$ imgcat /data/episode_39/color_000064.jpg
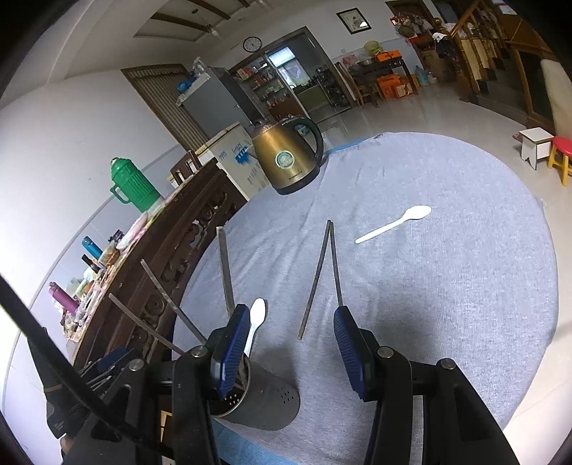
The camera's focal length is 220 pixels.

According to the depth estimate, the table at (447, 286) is 22.1 centimeters from the camera.
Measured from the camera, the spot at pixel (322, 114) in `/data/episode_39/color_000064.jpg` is 394.6 centimeters away.
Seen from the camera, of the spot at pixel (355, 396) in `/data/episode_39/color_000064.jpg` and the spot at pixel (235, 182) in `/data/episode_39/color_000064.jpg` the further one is the spot at pixel (235, 182) in `/data/episode_39/color_000064.jpg`.
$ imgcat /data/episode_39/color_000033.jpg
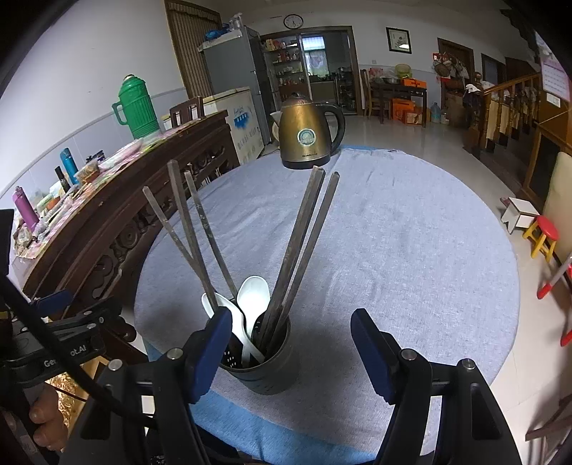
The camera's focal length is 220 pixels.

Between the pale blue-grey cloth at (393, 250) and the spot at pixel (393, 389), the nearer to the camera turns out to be the spot at pixel (393, 389).
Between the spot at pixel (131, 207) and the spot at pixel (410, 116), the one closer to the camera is the spot at pixel (131, 207).
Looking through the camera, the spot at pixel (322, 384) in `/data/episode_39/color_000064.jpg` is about 23.1 centimeters away.
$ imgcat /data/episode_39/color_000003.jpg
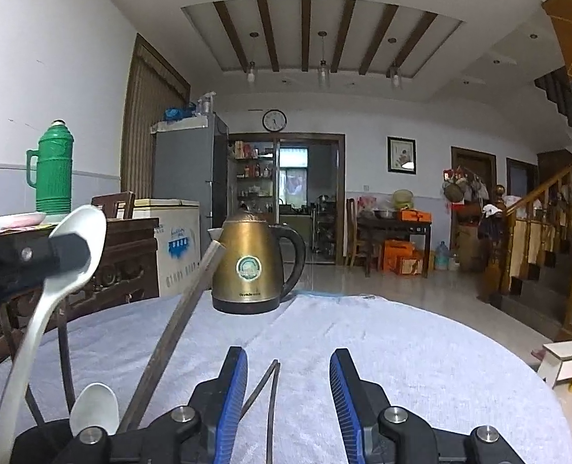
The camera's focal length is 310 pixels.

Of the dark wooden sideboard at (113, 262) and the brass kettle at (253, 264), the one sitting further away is the dark wooden sideboard.
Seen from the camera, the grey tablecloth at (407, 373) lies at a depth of 38.2 centimeters.
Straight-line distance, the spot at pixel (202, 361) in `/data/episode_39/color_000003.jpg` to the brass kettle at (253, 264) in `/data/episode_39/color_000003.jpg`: 26.3 centimeters.
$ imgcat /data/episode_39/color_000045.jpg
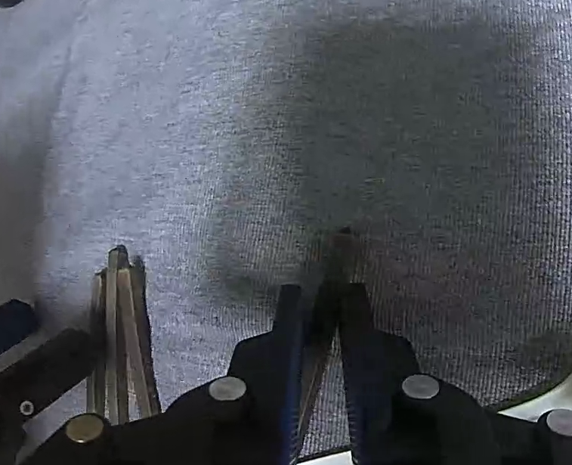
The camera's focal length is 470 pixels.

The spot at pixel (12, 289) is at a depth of 21.9 centimeters.
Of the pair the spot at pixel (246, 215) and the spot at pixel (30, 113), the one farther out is the spot at pixel (30, 113).
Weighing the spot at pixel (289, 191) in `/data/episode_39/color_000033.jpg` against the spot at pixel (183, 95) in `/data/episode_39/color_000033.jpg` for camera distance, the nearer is the spot at pixel (289, 191) in `/data/episode_39/color_000033.jpg`.
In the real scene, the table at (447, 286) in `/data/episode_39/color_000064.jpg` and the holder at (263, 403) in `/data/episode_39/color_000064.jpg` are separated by 25.0 centimeters, point to point.
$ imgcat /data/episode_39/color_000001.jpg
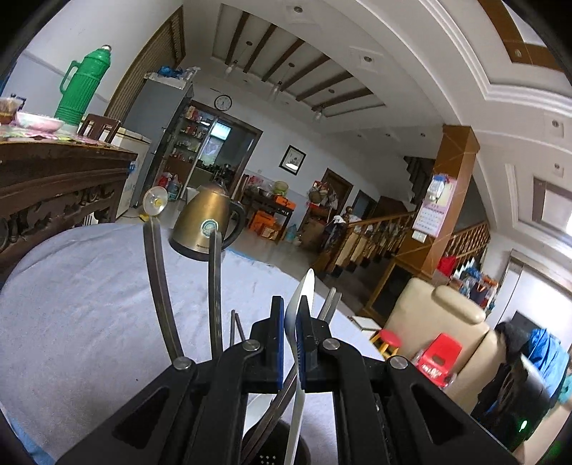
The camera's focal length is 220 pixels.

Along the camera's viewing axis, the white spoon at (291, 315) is 11.5 centimeters out.
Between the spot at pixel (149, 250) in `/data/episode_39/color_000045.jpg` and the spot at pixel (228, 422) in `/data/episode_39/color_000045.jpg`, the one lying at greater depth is the spot at pixel (149, 250) in `/data/episode_39/color_000045.jpg`.
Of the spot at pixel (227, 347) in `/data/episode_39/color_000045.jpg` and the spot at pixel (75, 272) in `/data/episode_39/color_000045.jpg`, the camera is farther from the spot at pixel (75, 272) in `/data/episode_39/color_000045.jpg`.
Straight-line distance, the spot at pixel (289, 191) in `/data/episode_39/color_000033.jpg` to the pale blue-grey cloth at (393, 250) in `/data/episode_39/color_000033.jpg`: 30.3 centimeters.
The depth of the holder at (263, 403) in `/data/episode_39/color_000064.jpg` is 17.8 centimeters.
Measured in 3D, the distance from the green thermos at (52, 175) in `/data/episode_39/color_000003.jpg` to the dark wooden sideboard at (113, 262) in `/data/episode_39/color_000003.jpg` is 35.9 centimeters.
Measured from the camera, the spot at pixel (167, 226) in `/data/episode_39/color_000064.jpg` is 62.8 centimeters away.
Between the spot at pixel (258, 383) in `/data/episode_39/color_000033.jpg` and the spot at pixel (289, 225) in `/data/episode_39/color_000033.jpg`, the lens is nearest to the spot at pixel (258, 383) in `/data/episode_39/color_000033.jpg`.
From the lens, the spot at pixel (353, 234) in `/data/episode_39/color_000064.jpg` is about 38.0 centimeters away.
